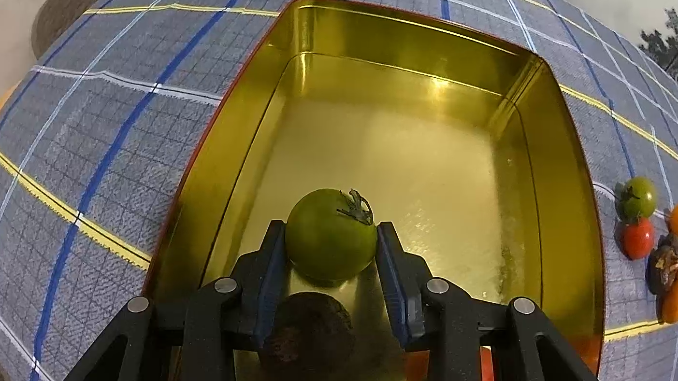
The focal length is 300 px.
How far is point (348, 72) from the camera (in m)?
0.197
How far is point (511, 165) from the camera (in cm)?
16.5
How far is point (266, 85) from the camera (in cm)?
16.1
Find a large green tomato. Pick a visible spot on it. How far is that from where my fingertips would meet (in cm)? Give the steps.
Where the fingertips would meet: at (328, 228), depth ≈ 13.1 cm
Large green tomato: at (329, 229), depth ≈ 10.1 cm
Ahead = object depth − fingertip depth = 10.1 − 13.1 = -3.0 cm
Right of the fingertips ≈ 0.0 cm
Down from the fingertips ≈ -0.8 cm
Straight-line distance = √(ahead² + right² + down²) = √((-3.0)² + 0.0² + (-0.8)²) = 3.1 cm
